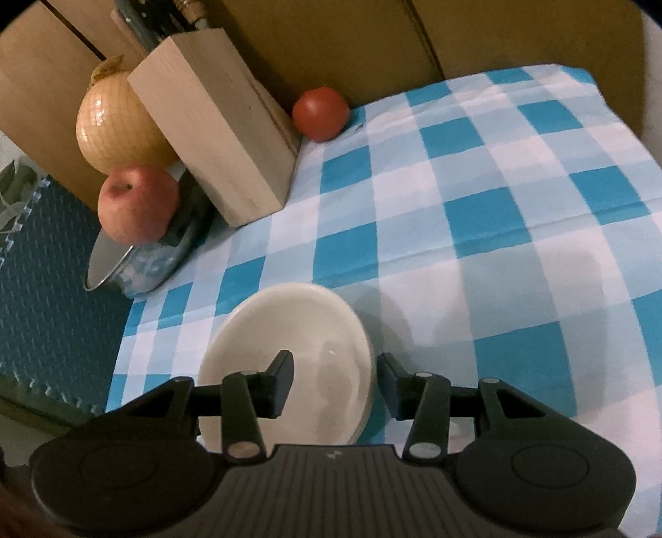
### Of point column 180, row 143 and point column 375, row 296, is the latter farther from the camera? Write 1 for yes and 0 for no.
0

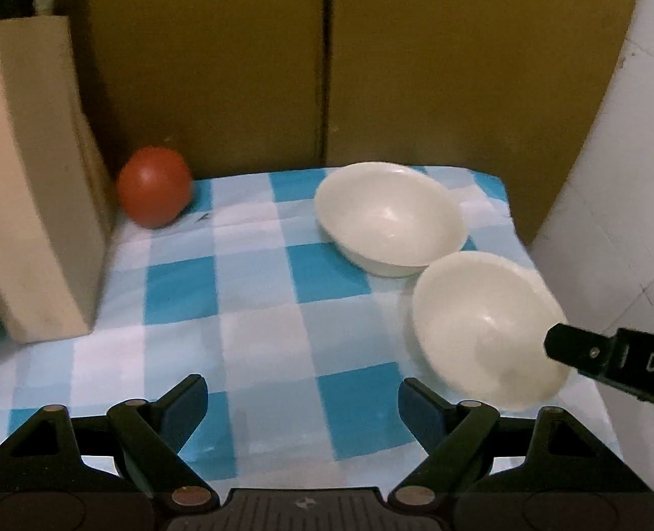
### Of point column 451, row 452 and point column 620, row 257, is the latter farther from the camera? Write 1 for yes and 0 for no.
1

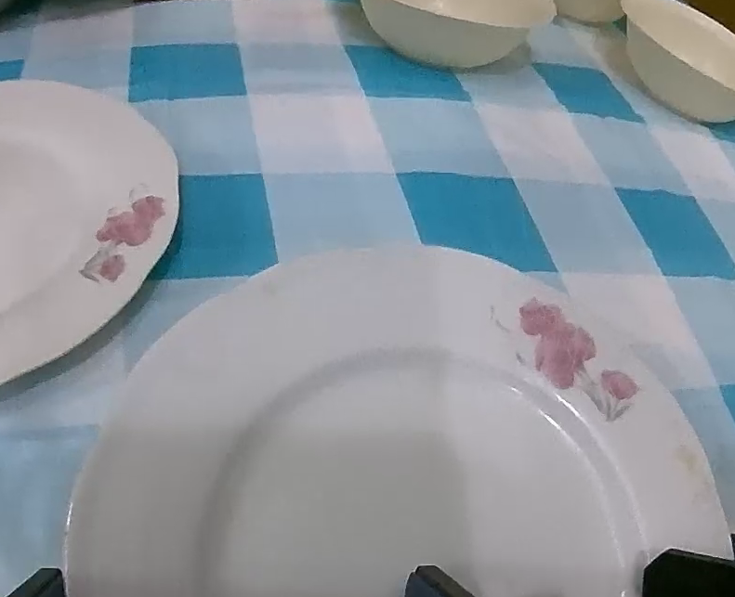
### Of point column 110, row 177 and point column 376, row 564, is the latter farther from the camera? Write 1 for yes and 0 for no.
0

